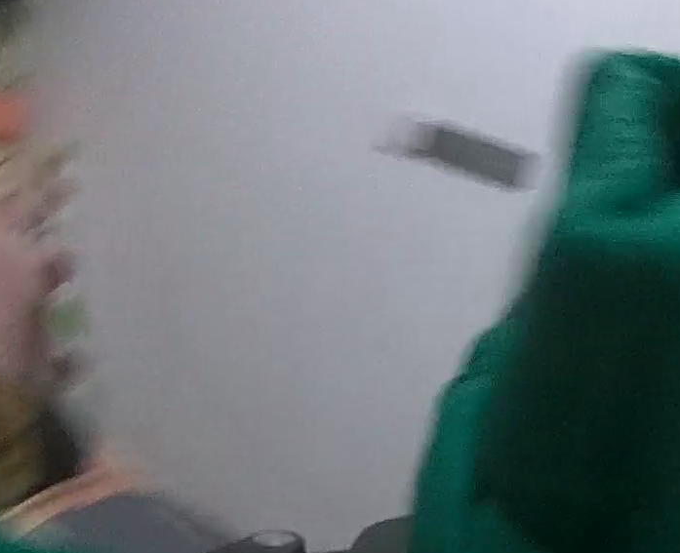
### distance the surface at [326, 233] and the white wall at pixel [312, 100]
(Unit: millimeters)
approximately 327 mm

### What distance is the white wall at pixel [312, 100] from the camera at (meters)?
approximately 1.724 m

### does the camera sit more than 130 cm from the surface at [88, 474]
no

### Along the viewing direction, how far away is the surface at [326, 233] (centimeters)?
approximately 169.5 cm

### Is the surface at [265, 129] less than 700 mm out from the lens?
no

